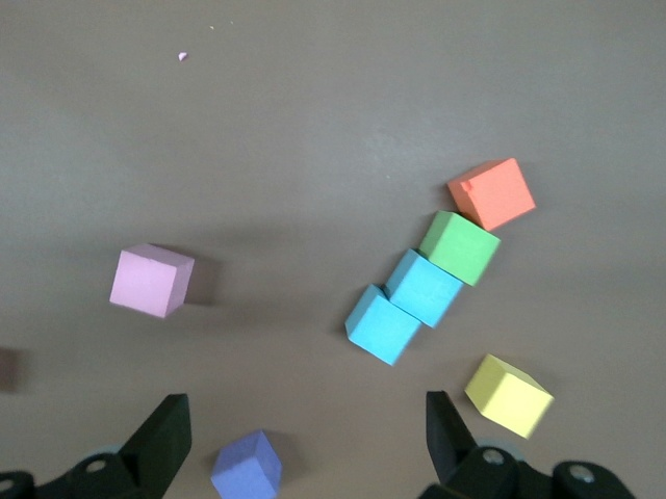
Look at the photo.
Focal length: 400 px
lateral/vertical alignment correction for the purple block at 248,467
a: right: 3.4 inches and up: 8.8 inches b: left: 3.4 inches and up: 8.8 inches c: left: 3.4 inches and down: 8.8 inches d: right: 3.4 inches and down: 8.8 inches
c
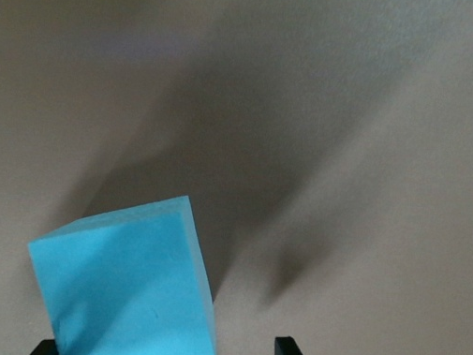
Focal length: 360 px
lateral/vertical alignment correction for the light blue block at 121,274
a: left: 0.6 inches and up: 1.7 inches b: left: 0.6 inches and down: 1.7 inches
a
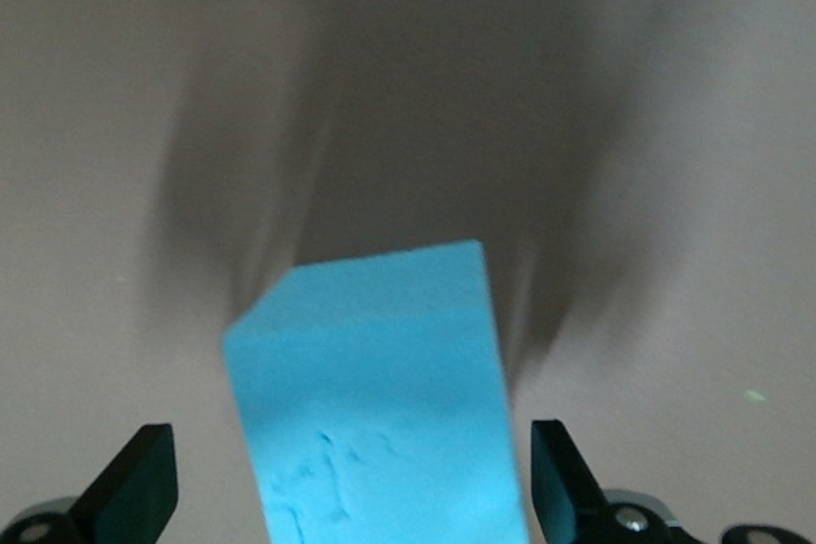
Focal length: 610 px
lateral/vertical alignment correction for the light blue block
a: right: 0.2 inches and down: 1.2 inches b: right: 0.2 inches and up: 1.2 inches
b
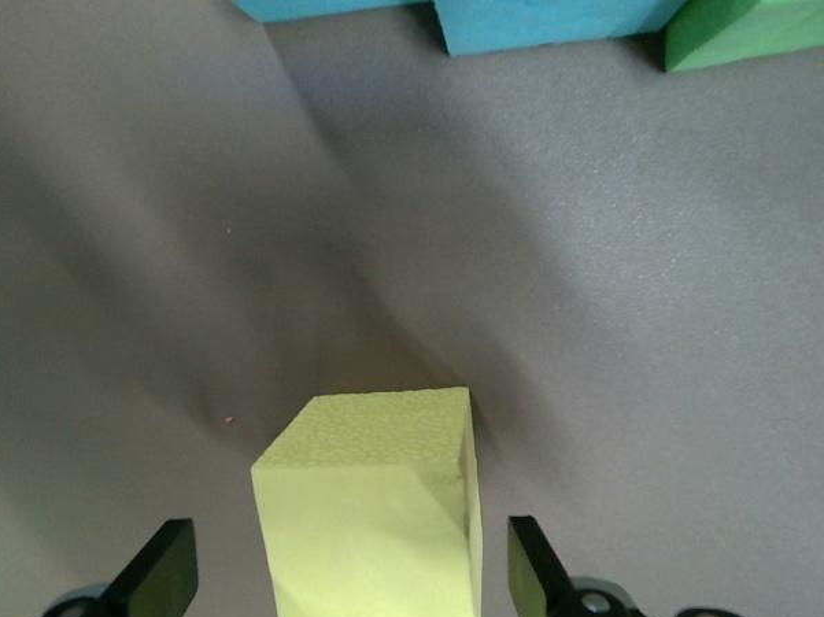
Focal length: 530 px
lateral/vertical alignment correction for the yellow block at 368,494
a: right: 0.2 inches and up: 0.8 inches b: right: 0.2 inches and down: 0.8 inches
a
